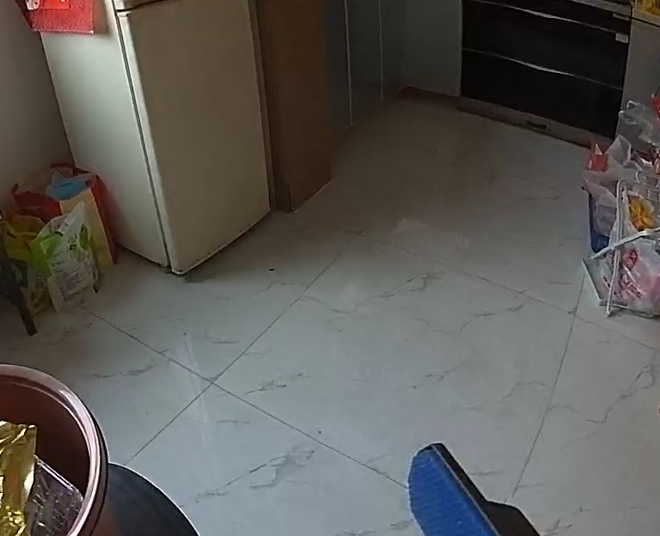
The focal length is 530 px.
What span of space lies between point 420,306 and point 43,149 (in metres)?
1.379

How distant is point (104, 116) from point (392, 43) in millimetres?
1881

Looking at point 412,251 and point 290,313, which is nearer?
point 290,313

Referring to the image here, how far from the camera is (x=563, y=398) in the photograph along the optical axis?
129.7 cm

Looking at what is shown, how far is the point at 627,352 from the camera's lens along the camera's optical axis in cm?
142.9

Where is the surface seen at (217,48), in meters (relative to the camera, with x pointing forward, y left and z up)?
(1.434, 0.298, 0.646)

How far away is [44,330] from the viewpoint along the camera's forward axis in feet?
4.719

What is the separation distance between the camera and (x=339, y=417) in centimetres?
124.6

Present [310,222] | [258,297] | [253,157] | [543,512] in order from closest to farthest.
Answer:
[543,512]
[258,297]
[253,157]
[310,222]

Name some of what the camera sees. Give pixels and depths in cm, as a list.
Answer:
- white tiled floor (366, 346): 143.9 cm

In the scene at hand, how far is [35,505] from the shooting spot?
33.6 centimetres

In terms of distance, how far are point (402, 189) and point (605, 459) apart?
1321 millimetres

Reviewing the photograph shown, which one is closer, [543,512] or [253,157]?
[543,512]

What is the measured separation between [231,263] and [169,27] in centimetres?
78.6

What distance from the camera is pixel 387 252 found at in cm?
178.2

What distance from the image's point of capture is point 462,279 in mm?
1678

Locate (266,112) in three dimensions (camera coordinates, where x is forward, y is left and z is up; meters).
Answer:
(1.738, 0.197, 0.526)

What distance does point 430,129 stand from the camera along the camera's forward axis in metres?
2.641
